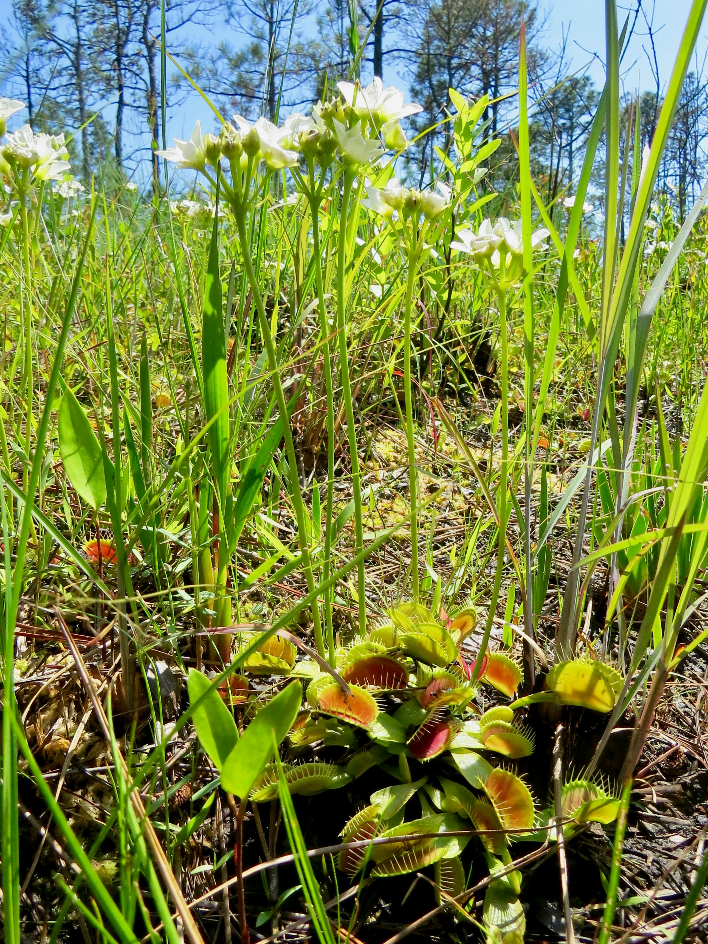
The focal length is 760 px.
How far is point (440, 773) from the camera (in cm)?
34.3
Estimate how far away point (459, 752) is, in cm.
33.7
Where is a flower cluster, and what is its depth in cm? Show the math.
Location: (305, 133)
Edge pixels: (160, 156), (420, 109)
Size in pixels = √((420 - 160)² + (156 - 109)²) = 264 px
Real size ≈ 10.3 cm
Distance = focal length × real size / size in pixels = 760 × 10.3 / 264 = 29.7 cm
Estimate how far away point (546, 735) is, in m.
0.361
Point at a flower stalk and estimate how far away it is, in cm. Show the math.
Location: (348, 383)
Edge pixels: (344, 164), (363, 632)
Size in pixels = √((363 - 344)² + (632 - 164)²) = 468 px
Real size ≈ 19.5 cm
Distance = focal length × real size / size in pixels = 760 × 19.5 / 468 = 31.7 cm
